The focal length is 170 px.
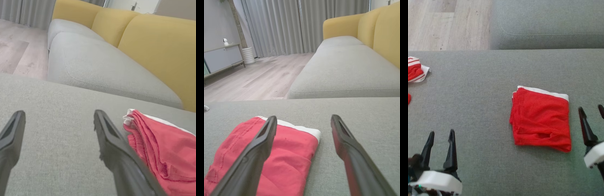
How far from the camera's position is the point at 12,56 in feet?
5.120

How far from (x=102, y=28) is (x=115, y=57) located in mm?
1289

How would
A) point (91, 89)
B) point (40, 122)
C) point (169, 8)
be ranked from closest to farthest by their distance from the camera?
point (40, 122), point (91, 89), point (169, 8)

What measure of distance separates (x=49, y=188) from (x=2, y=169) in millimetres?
146

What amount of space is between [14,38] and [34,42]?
0.286 metres

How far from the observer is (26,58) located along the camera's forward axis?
64.00 inches

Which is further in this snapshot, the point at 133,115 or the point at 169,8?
the point at 169,8

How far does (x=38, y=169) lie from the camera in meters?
0.202

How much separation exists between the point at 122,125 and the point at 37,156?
186 mm

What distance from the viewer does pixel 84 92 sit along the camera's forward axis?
1.505 ft

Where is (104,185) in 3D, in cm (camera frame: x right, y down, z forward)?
(0.8, 11.1, 22.3)

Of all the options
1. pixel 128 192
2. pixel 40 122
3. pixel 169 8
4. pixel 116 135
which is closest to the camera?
pixel 128 192

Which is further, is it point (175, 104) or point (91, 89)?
point (175, 104)

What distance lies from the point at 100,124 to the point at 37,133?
0.605 feet

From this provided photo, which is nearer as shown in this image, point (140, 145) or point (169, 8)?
point (140, 145)

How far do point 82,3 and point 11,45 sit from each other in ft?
4.575

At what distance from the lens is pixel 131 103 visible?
0.496 metres

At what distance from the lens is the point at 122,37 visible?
5.550ft

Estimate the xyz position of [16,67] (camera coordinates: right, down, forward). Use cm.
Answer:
(-67.8, -25.6, 136.0)

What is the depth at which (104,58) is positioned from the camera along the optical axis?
0.938 meters

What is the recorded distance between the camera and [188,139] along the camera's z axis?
32.4 centimetres

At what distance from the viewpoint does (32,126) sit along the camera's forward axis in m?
0.259

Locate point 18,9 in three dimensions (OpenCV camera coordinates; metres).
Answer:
(-1.527, -1.744, 3.154)
